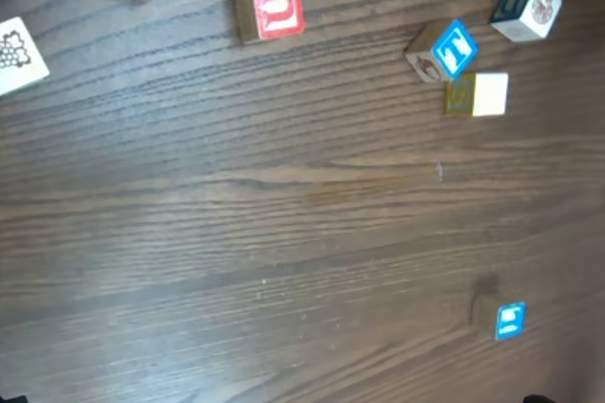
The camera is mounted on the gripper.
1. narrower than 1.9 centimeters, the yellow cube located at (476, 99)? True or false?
false
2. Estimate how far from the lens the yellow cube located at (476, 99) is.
around 35.8 centimeters
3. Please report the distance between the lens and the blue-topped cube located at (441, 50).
around 33.7 centimeters
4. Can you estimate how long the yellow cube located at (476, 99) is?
around 4.4 centimeters
